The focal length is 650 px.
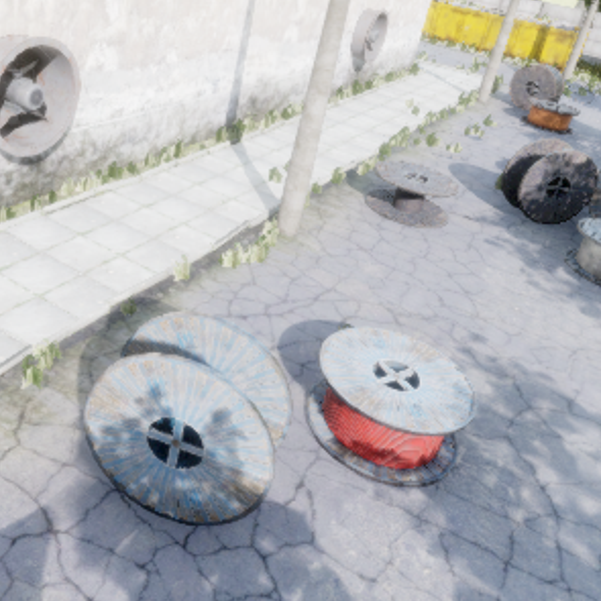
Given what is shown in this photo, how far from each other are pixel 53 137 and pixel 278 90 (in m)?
10.8

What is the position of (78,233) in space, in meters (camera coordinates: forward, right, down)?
(12.05, -4.29, -1.31)

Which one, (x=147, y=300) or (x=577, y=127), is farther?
(x=577, y=127)

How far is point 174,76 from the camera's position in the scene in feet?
50.3

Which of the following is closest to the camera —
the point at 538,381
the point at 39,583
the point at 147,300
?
the point at 39,583

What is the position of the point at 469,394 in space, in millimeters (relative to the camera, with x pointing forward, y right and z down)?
(9212, 2135, 1132)

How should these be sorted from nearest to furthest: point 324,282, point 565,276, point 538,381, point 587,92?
point 538,381
point 324,282
point 565,276
point 587,92

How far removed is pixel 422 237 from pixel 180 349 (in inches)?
368

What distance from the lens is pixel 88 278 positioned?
10878 mm

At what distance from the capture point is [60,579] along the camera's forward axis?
6563 mm

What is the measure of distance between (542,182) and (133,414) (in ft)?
44.8

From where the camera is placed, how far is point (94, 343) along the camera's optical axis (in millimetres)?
9530

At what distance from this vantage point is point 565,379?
11.8 metres

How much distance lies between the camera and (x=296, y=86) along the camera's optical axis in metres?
22.1

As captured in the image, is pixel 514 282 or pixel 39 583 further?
pixel 514 282

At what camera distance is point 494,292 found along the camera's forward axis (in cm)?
1394

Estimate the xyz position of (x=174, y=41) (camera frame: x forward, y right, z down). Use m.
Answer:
(14.70, -3.05, -6.25)

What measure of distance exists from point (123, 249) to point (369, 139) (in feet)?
39.0

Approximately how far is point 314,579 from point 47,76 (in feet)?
32.0

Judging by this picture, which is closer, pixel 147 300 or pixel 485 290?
pixel 147 300

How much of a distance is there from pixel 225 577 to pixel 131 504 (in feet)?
4.18

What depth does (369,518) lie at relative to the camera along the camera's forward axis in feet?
27.0

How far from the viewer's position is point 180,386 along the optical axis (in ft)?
21.5
